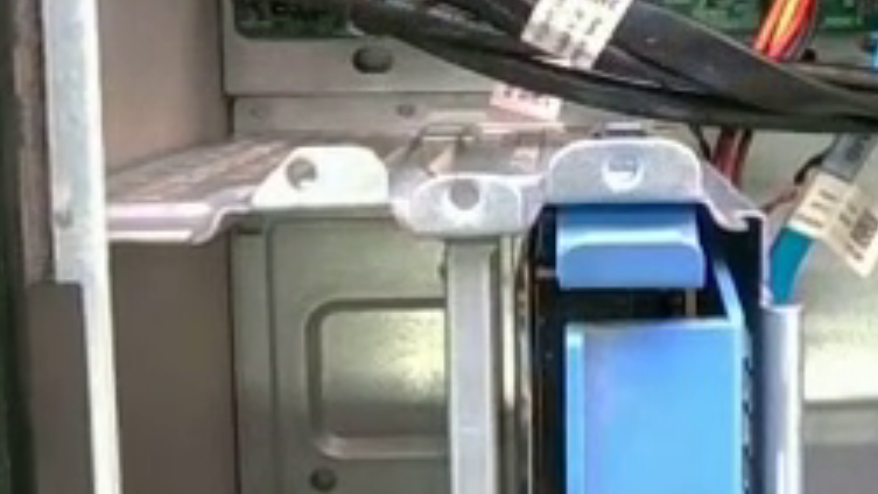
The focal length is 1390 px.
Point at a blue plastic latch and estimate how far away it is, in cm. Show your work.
Pixel: (652, 390)
Edge pixels: (564, 408), (746, 408)
Size in pixels = 746 − 564 = 182 px
Physical size ≈ 2.1 cm
Distance from the camera = focal length × physical size ÷ size in pixels = 1390 × 2.1 ÷ 182 = 16.0 cm
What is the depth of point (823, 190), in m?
0.265
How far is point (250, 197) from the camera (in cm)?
16.0
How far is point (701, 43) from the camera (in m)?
0.232
